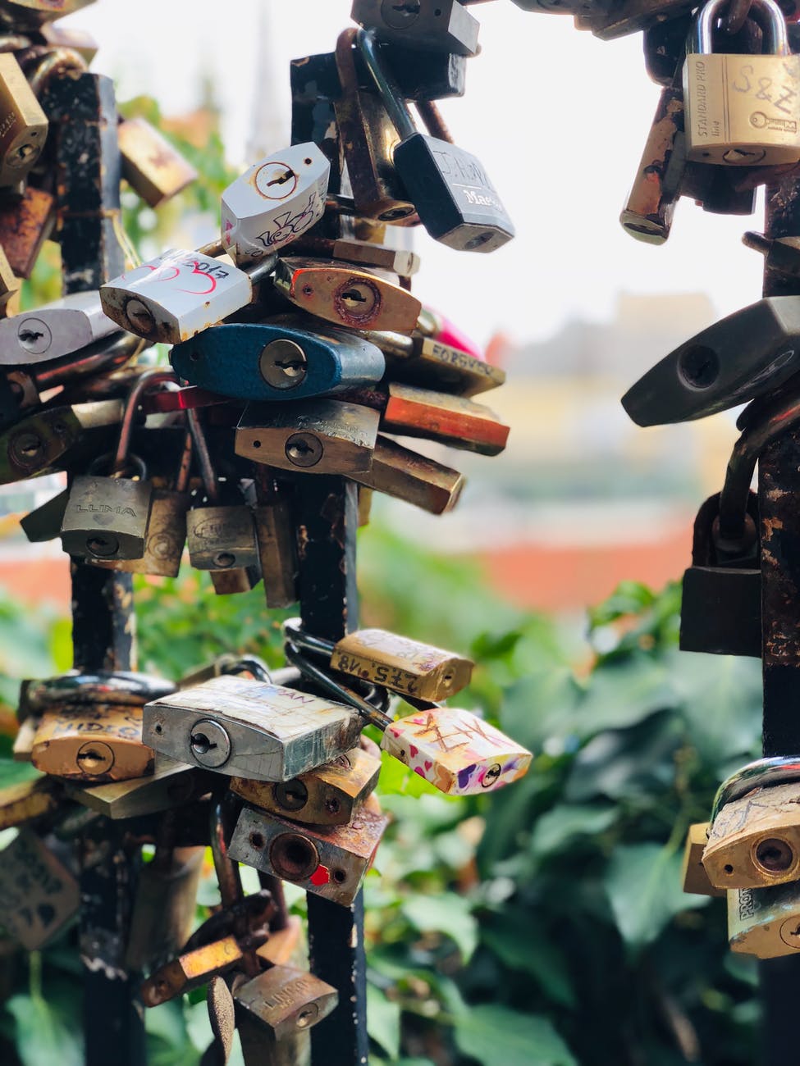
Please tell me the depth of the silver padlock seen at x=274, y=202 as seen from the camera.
Approx. 412 millimeters
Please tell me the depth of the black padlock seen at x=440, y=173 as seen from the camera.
Approx. 413 millimeters
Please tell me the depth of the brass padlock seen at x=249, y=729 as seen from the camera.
Approx. 404 millimeters
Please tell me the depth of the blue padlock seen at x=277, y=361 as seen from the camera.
Approx. 412 millimeters
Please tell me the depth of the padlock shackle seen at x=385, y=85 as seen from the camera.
Approx. 432 millimeters
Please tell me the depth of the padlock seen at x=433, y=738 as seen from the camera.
Approx. 413 millimeters
